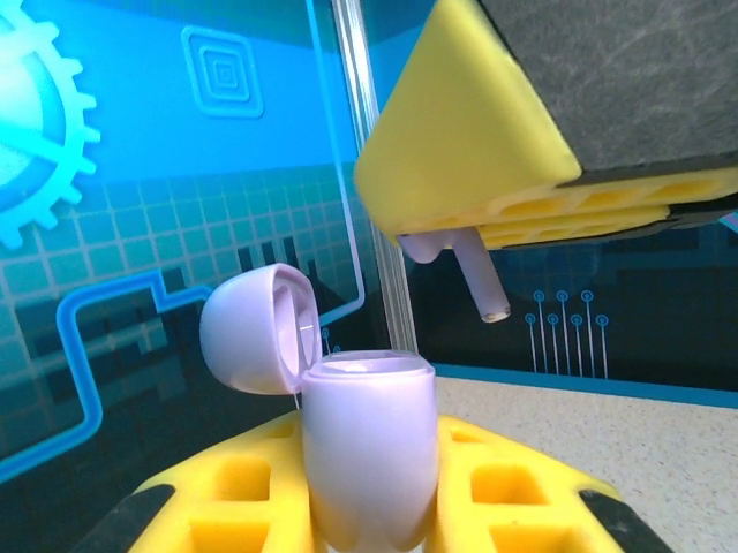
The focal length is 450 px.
- What's the range from the camera to the point at 195,292 in centimetres? Leave out the unit.
= 57.1
- What distance separates the lilac case at 369,462 from the camera in centimetres? Leave out the unit.
= 5.9
- From the camera, how far is the point at 160,61 in centimetres? Leave out the unit.
= 54.7
- Which one is closer up, the point at 512,164 or the point at 601,363?
= point at 512,164
- Range to the point at 522,438 in centimetres? Leave out the unit.
= 57.4
